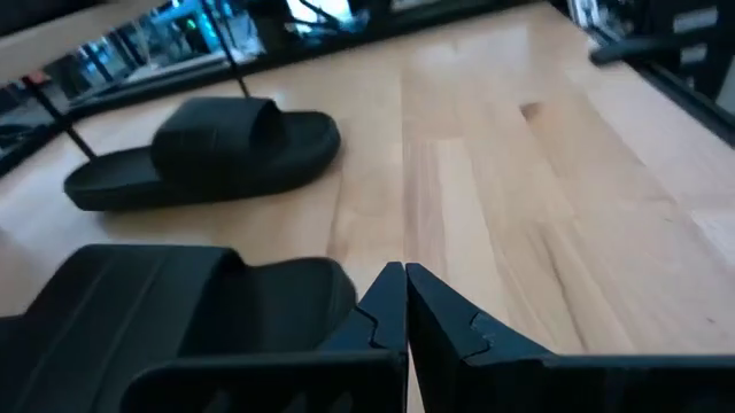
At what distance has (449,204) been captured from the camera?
0.235 metres

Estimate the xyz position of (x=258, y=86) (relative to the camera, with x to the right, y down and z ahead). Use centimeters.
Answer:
(-15.4, -17.1, 51.2)

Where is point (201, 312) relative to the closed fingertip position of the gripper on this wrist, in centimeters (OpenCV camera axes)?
(-7.8, 2.2, 3.8)

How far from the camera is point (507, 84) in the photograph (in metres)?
0.343

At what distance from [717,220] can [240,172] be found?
0.288m

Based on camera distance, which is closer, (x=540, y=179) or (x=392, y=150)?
(x=540, y=179)

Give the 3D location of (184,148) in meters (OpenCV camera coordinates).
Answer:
(-0.141, -0.047, 0.279)

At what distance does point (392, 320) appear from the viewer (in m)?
0.070

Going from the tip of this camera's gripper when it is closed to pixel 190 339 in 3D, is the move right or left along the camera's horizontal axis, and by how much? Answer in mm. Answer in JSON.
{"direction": "left", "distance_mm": 78}

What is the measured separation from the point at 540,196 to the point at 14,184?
0.586 metres

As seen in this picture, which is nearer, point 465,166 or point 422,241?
point 422,241

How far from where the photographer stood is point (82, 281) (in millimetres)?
161

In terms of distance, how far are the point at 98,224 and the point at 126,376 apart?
0.257m

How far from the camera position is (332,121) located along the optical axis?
315mm

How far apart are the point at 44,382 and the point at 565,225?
236 mm

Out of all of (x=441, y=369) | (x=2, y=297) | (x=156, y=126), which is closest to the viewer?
(x=441, y=369)

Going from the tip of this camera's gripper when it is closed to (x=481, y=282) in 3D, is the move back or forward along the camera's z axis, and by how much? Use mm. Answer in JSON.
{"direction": "forward", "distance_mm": 75}

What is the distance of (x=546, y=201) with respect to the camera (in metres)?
0.216

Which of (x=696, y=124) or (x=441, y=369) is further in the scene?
(x=696, y=124)

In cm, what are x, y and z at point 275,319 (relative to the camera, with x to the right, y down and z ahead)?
(-4.3, 4.9, 16.8)

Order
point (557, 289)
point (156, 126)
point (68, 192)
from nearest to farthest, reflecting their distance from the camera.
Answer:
point (557, 289), point (68, 192), point (156, 126)

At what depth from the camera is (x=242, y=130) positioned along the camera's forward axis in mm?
281

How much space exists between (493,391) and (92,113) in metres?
0.753

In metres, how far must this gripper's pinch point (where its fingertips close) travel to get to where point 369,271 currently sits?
0.101

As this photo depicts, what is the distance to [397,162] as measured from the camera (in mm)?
286

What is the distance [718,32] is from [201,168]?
0.632m

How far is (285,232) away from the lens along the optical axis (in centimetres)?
25.4
